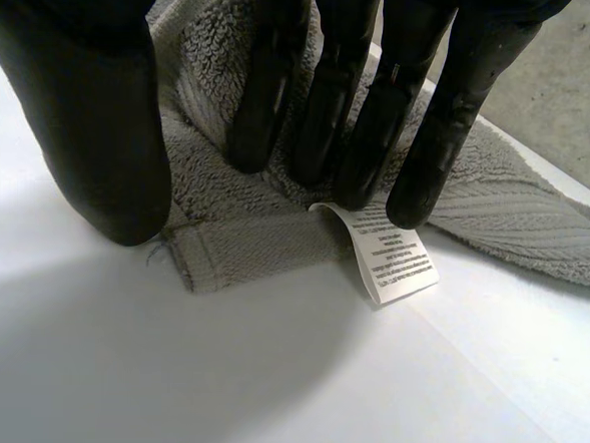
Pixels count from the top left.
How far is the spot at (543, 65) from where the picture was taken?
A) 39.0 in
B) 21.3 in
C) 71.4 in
B) 21.3 in
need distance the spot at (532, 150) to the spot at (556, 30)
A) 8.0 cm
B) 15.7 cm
B) 15.7 cm
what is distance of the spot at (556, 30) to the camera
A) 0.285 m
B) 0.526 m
B) 0.526 m
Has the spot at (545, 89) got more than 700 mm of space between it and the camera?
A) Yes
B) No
B) No
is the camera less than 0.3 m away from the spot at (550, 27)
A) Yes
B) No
B) No
